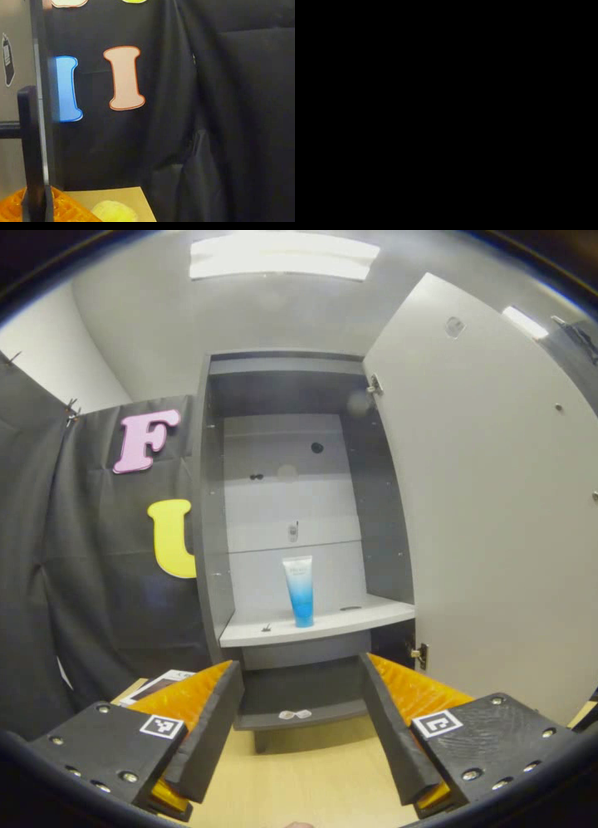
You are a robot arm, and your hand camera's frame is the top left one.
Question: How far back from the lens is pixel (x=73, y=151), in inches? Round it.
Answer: 38 in

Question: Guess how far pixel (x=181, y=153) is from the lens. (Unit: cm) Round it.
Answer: 109 cm

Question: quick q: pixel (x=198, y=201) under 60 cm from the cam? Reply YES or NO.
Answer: NO

